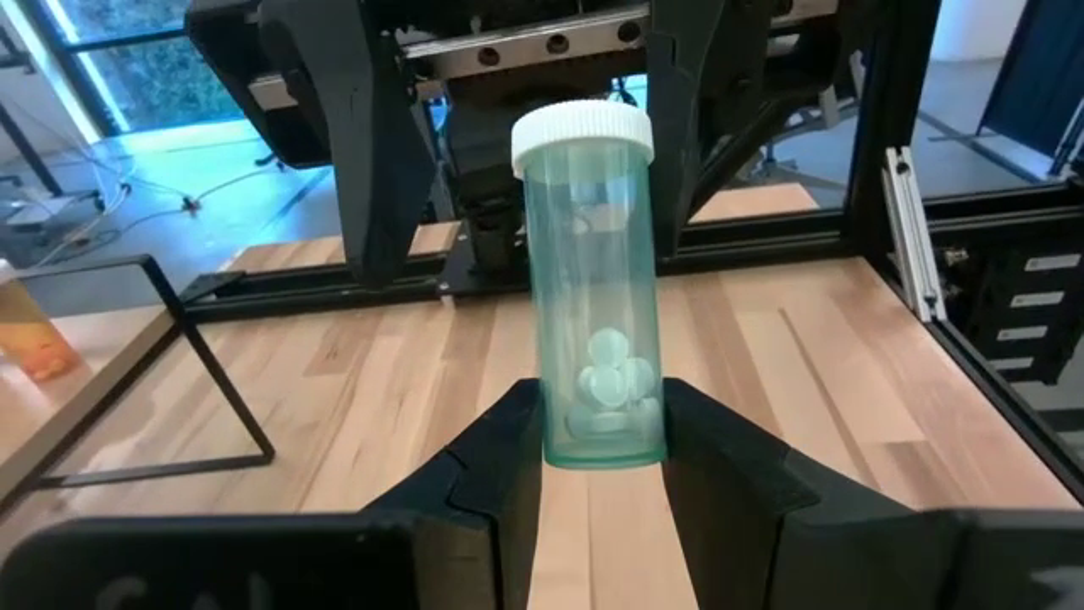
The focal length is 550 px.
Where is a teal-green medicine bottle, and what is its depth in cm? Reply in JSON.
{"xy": [591, 288], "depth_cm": 10.1}
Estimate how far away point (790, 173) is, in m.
2.32
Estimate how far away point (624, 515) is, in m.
0.34
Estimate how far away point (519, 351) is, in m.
0.49
